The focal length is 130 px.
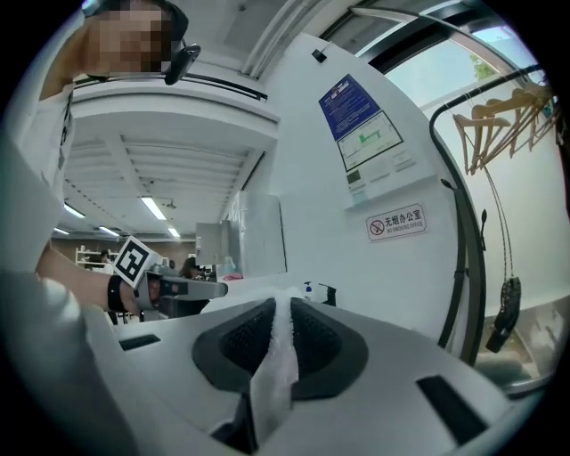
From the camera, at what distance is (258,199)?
3.596 feet

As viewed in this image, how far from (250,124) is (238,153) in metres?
0.705

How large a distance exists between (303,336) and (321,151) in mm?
973

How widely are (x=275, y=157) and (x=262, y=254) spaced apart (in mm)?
1029

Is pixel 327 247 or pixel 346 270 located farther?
pixel 327 247

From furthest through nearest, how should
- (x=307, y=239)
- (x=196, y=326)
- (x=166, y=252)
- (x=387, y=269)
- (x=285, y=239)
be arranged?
(x=166, y=252) > (x=285, y=239) > (x=307, y=239) > (x=387, y=269) > (x=196, y=326)

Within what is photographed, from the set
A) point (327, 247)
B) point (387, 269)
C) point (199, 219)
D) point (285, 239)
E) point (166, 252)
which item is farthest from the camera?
point (166, 252)

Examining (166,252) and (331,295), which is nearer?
(331,295)

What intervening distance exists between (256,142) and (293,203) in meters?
0.914

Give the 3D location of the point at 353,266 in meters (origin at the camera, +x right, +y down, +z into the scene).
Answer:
(0.340, 0.177, 0.622)

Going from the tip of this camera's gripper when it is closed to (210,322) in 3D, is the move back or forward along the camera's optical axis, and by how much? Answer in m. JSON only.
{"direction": "back", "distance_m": 0.043}

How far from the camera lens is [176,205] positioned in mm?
2695

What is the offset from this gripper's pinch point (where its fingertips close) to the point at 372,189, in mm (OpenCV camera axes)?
(382, -236, 397)

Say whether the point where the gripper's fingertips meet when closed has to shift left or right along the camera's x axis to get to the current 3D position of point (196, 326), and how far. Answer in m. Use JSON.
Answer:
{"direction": "left", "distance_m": 0.042}

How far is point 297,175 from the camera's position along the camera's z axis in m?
1.011

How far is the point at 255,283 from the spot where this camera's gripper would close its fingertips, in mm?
823

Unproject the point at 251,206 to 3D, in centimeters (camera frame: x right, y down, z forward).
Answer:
(-27.3, -20.4, 104.6)

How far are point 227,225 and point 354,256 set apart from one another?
3.888ft

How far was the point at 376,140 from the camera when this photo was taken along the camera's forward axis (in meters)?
0.468

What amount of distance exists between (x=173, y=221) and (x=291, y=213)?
429.5 cm

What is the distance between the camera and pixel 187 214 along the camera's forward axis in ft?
10.617

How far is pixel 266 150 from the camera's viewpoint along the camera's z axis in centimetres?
146.2

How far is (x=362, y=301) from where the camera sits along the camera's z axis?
1.839 feet

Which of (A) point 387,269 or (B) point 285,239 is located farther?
(B) point 285,239

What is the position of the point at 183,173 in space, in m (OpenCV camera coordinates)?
(-1.740, -0.993, 1.842)

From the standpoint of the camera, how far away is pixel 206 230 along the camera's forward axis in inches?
48.24

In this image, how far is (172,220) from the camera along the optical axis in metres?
3.393
